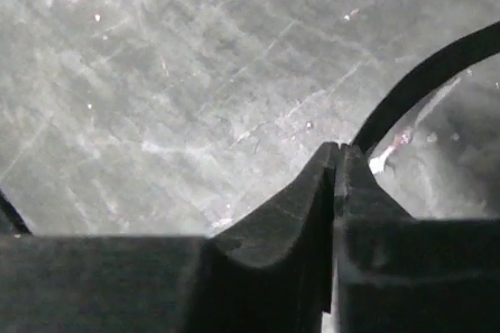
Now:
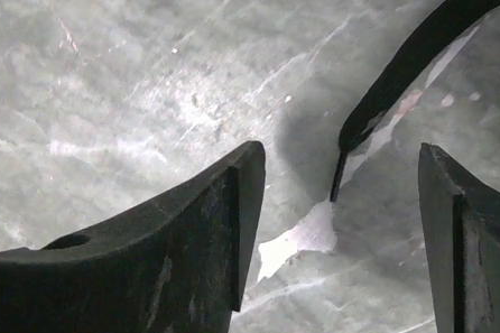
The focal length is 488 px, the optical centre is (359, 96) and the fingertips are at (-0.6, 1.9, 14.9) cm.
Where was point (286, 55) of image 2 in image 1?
[310, 90]
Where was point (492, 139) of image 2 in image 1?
[469, 175]
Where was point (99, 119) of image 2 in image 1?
[176, 127]
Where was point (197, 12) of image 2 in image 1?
[250, 53]
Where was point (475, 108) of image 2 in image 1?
[455, 147]
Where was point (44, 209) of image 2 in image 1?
[133, 191]
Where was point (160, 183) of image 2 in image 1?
[211, 181]
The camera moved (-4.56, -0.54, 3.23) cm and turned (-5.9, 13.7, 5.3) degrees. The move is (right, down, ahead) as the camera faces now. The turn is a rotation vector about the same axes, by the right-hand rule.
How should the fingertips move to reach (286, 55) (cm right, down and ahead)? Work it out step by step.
Match in image 1: (310, 90)
Lens distortion: small
With the camera's turn undone = (310, 90) rotated by (5.9, -13.7, -5.3) degrees = (183, 48)
Parallax in x = 183 - 286 = -103 px
Pixels from centre = 183 - 359 = -176 px
Depth = (focal length * move right - pixels from centre * move ahead) / parallax = (488 * (-4.56) - (-176) * 3.23) / (-103) = (-2225.28 - (-568.48)) / (-103) = -1656.8 / (-103) = 16.1 cm
Right of the camera = (x - centre x) * depth / focal length = (286 - 359) * 16.1 / 488 = -2.4 cm
Down from the camera = (y - centre y) * depth / focal length = (55 - 96) * 16.1 / 488 = -1.4 cm
From the fingertips = (right, down, depth) - fingertips = (-2.4, -1.4, 16.1) - (-0.6, 1.9, 14.9) = (-1.8, -3.3, 1.2) cm
If I closed now, would that point be between the fingertips? no
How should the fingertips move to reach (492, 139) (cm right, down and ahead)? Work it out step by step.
Match in image 1: (469, 175)
Lens distortion: small
With the camera's turn undone = (469, 175) rotated by (5.9, -13.7, -5.3) degrees = (354, 118)
Parallax in x = 354 - 492 = -138 px
Pixels from centre = 354 - 359 = -5 px
Depth = (focal length * move right - pixels from centre * move ahead) / parallax = (488 * (-4.56) - (-5) * 3.23) / (-138) = (-2225.28 - (-16.15)) / (-138) = -2209.13 / (-138) = 16.0 cm
Right of the camera = (x - centre x) * depth / focal length = (492 - 359) * 16.0 / 488 = 4.4 cm
Down from the camera = (y - centre y) * depth / focal length = (139 - 96) * 16.0 / 488 = 1.4 cm
From the fingertips = (right, down, depth) - fingertips = (4.4, 1.4, 16.0) - (-0.6, 1.9, 14.9) = (5.0, -0.5, 1.1) cm
If I closed now, would that point be between the fingertips? maybe
